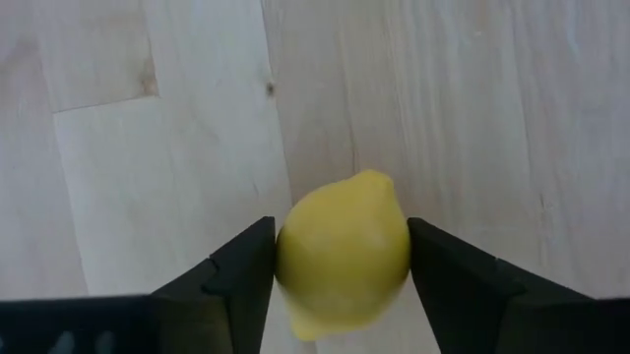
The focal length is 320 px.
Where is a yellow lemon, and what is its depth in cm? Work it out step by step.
Pixel: (345, 247)
Edges: (322, 187), (364, 325)
Size in pixels = √((364 − 322)² + (325 − 187)²) = 144 px
Actual size ≈ 4.1 cm
Distance = focal length × actual size / size in pixels = 320 × 4.1 / 144 = 9.1 cm
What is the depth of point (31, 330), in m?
0.04
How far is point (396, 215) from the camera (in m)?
0.09
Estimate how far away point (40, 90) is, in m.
0.13
